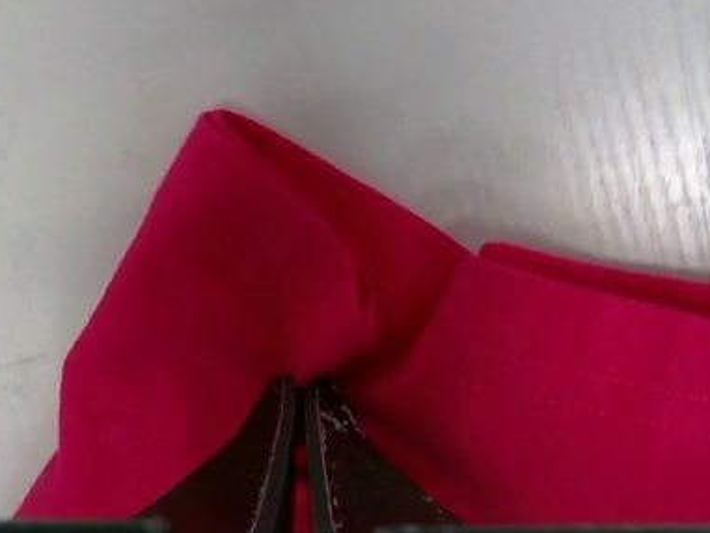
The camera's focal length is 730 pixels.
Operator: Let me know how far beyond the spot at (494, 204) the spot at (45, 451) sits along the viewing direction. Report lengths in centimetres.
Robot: Roughly 3.0cm.
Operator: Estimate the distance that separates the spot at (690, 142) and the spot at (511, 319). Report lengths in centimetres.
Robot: Roughly 4.5cm.
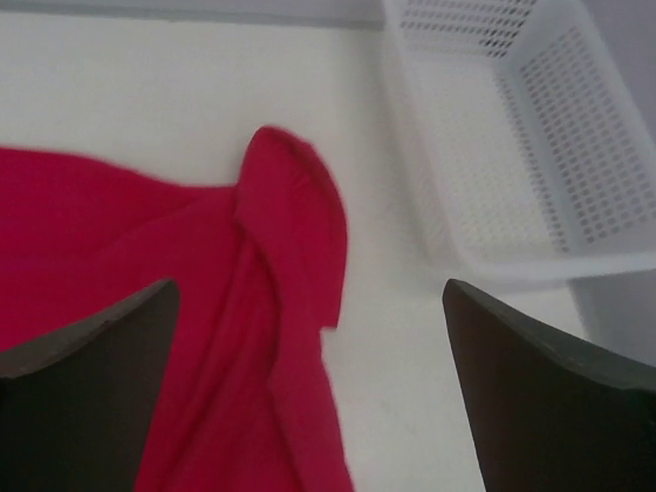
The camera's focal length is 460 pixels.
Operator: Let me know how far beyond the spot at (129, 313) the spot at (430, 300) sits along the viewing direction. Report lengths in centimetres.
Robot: Roughly 34.7cm.
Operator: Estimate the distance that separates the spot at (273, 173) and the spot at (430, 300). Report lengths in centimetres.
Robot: Roughly 19.9cm.
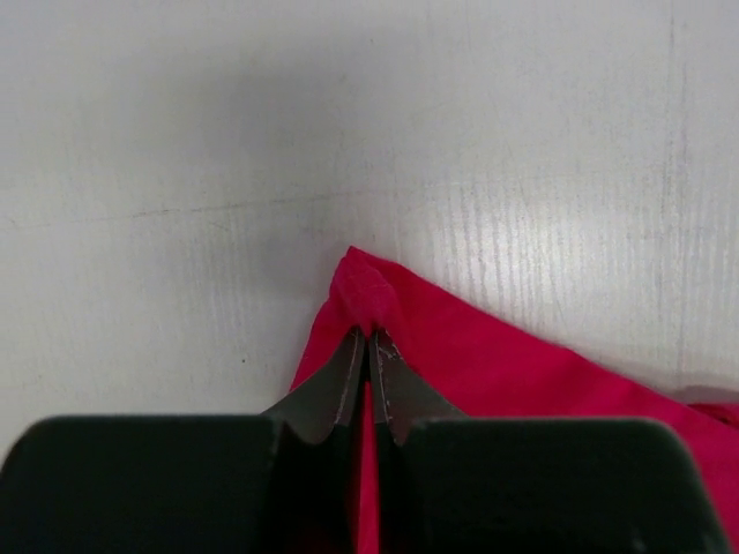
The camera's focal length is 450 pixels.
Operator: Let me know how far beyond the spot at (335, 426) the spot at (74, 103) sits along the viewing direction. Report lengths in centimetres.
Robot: Roughly 8.6cm.
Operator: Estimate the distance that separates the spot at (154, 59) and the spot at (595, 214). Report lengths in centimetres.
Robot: Roughly 16.1cm.
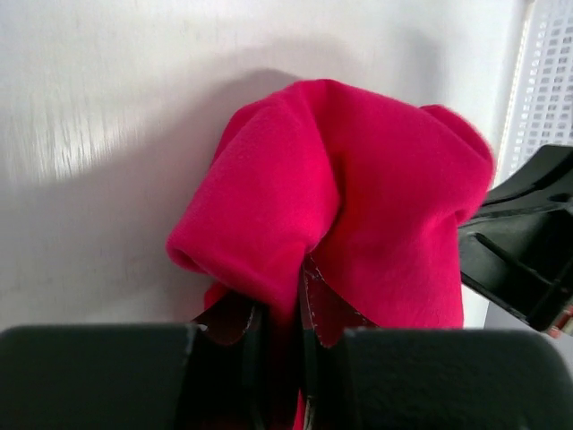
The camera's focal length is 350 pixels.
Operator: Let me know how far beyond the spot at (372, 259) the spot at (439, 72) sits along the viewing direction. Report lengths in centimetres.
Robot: Roughly 14.0cm.
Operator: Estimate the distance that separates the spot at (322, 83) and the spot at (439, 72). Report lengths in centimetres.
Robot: Roughly 18.8cm.
